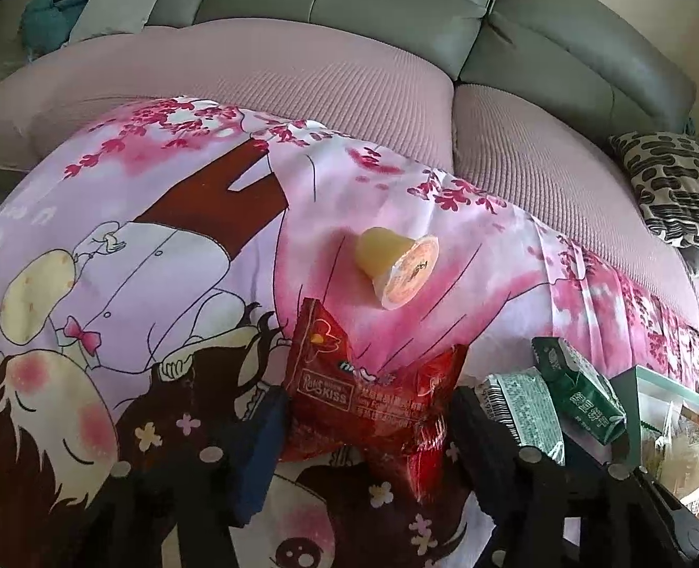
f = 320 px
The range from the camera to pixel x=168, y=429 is 116 millimeters.
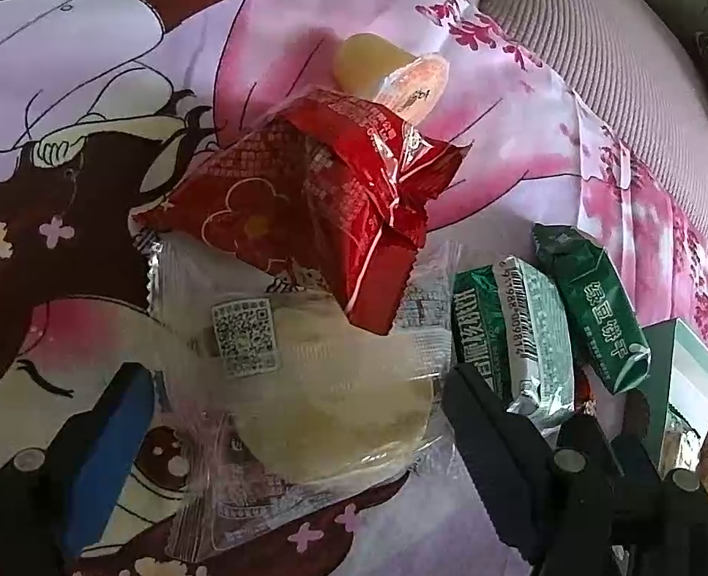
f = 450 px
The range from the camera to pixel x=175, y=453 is 117 millimeters.
